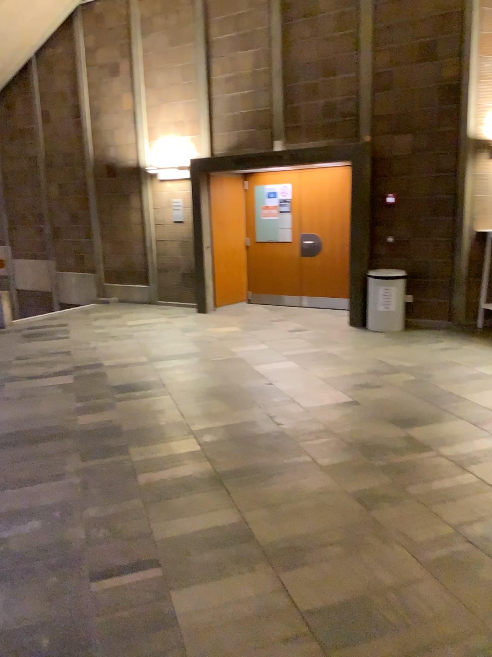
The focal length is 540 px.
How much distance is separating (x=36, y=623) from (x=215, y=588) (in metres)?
0.69

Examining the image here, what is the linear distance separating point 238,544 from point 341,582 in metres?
0.51

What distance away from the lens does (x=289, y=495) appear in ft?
9.57

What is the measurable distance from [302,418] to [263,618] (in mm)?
1990

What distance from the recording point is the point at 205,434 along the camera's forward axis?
12.3ft

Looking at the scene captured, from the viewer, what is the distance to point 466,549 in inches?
95.6

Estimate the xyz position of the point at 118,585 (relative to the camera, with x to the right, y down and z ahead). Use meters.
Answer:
(-0.53, 1.09, 2.25)

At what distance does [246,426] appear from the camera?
12.7ft

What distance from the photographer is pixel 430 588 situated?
7.17 feet

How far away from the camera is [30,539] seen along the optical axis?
260cm

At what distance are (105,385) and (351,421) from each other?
220 centimetres

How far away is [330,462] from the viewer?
3283mm

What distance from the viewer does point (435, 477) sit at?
10.0 ft

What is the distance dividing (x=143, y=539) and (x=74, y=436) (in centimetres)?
140

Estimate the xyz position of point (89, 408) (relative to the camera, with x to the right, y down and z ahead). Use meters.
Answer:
(-1.22, 0.68, 4.27)

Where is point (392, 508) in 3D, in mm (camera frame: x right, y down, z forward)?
(745, 945, 2758)

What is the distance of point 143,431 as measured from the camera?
3.81 meters
